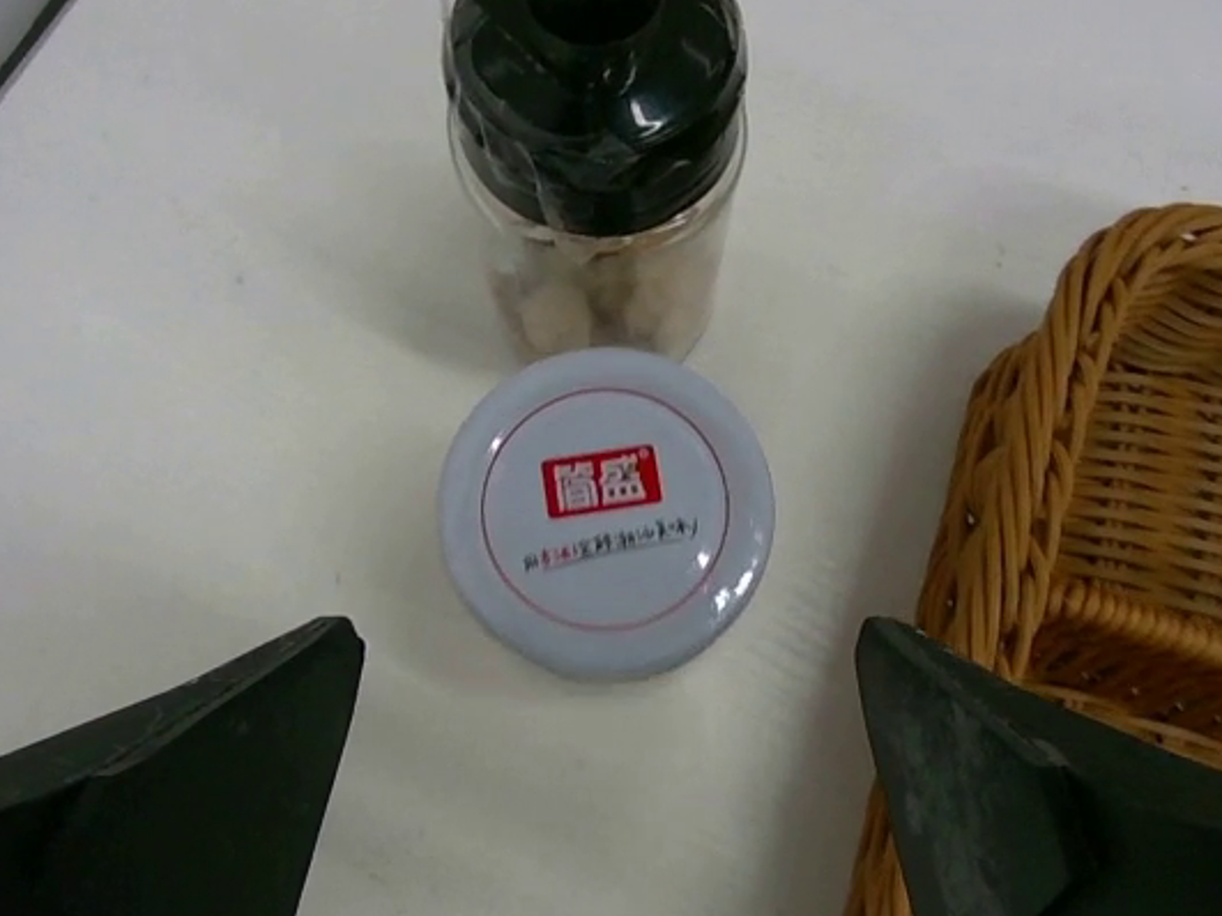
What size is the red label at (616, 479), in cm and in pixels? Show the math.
Actual span ≈ 2.0 cm
Edge pixels: (544, 490), (657, 473)
Apparent span = √((657 − 544)² + (490 − 473)²) = 114 px
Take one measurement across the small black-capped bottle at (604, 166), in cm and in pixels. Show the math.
Actual span ≈ 5.8 cm
Edge pixels: (456, 166), (739, 166)
Apparent span = 739 − 456 = 283 px
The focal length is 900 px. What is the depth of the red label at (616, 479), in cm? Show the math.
Distance from the camera = focal length × actual span ÷ apparent span = 900 × 2.0 ÷ 114 = 15.8 cm
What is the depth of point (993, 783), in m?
0.09
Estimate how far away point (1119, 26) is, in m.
0.29
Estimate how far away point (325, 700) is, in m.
0.14
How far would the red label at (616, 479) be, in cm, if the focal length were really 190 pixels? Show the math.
Distance from the camera = focal length × actual span ÷ apparent span = 190 × 2.0 ÷ 114 = 3.3 cm
